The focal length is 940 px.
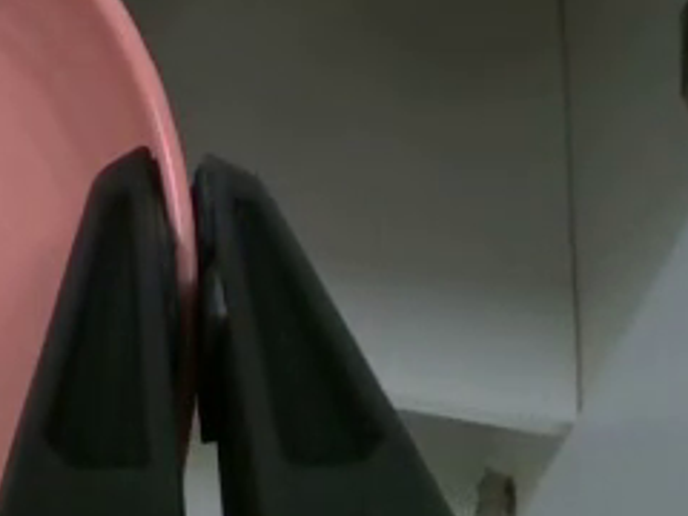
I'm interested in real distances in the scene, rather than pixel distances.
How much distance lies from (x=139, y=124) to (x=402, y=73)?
1.963 feet

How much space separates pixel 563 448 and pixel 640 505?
111 mm

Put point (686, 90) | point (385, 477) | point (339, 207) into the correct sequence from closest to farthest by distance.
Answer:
point (385, 477) < point (686, 90) < point (339, 207)

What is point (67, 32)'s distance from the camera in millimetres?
128

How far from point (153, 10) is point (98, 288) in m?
0.677

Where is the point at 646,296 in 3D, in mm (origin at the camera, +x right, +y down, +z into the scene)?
(125, 16, 448)

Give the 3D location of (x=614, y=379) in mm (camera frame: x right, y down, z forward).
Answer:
(118, 55, 473)

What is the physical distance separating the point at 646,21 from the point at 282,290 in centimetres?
42.0

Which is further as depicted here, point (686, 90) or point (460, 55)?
point (460, 55)

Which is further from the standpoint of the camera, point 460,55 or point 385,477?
point 460,55

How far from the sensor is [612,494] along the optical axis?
0.475 metres

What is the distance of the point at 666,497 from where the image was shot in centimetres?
41.2

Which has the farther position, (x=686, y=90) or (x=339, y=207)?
(x=339, y=207)

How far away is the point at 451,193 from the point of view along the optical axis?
63.4 cm

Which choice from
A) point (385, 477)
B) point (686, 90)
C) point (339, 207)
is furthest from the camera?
point (339, 207)

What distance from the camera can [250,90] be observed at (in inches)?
26.77

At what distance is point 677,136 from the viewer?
0.415 m

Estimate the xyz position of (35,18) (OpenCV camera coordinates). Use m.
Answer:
(-0.045, -0.035, 0.131)

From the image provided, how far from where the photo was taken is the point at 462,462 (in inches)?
30.95

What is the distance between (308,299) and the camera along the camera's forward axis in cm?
9.5

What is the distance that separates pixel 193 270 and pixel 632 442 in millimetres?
384

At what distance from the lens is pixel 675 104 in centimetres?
42.1
